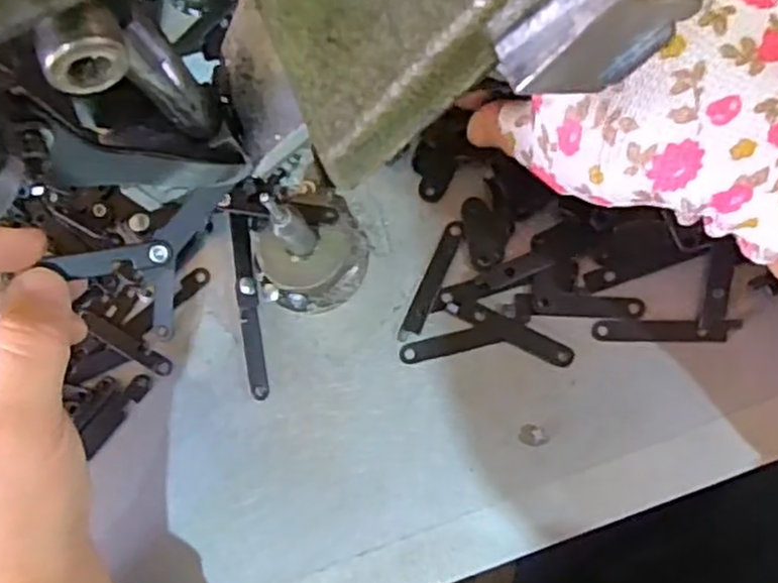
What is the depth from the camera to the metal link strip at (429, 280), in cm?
30.0
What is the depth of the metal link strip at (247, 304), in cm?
31.0
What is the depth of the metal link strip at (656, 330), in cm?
28.7
